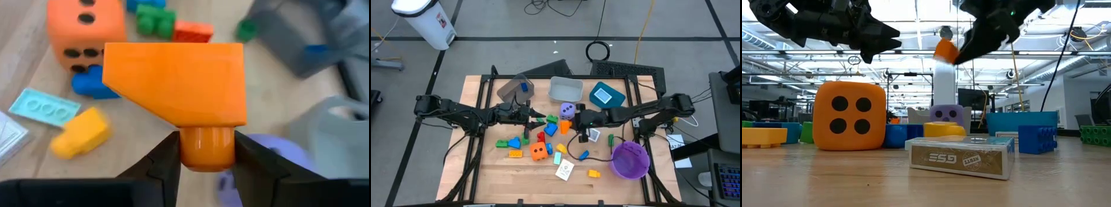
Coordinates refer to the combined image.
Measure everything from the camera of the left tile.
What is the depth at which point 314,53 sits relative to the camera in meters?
0.339

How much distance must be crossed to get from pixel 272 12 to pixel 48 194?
0.416 meters

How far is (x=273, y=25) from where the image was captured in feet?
1.205

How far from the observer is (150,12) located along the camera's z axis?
1.010ft

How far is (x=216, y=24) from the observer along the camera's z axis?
0.388 metres

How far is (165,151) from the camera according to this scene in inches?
3.05

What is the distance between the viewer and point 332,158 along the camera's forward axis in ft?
1.045

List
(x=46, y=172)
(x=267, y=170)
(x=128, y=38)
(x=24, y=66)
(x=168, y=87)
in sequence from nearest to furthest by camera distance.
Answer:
(x=267, y=170) → (x=168, y=87) → (x=46, y=172) → (x=24, y=66) → (x=128, y=38)

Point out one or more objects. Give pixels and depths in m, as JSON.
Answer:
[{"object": "orange wedge-shaped block", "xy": [179, 80], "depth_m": 0.087}]

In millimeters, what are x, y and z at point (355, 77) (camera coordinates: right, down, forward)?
(357, -56, 403)

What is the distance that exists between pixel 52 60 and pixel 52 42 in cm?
6.9

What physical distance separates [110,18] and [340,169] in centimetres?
40.7

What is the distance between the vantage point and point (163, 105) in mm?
87

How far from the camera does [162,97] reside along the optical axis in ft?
0.285

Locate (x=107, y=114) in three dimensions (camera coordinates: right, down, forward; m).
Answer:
(-0.100, 0.014, 0.252)

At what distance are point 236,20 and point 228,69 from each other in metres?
0.373

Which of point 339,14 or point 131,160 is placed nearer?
point 131,160

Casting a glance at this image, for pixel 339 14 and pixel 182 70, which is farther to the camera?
pixel 339 14
